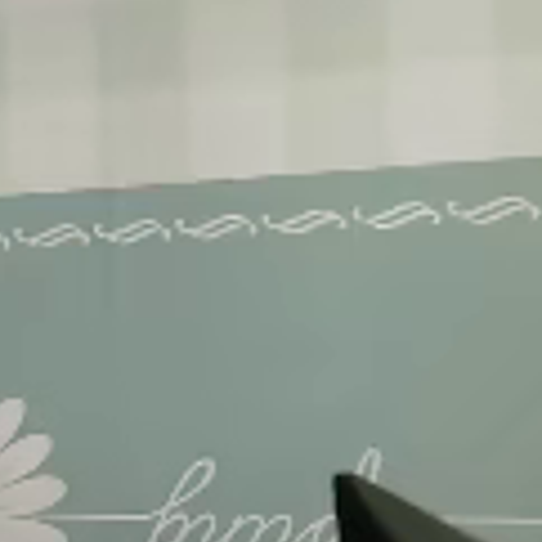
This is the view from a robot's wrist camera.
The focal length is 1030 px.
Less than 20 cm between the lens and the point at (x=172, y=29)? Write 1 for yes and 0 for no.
0
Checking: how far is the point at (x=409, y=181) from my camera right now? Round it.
41 cm
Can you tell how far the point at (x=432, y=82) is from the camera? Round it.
41 cm
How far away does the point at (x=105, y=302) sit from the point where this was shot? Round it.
42 cm
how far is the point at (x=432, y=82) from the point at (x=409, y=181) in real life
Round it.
4 cm
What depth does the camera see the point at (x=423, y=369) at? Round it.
40 cm
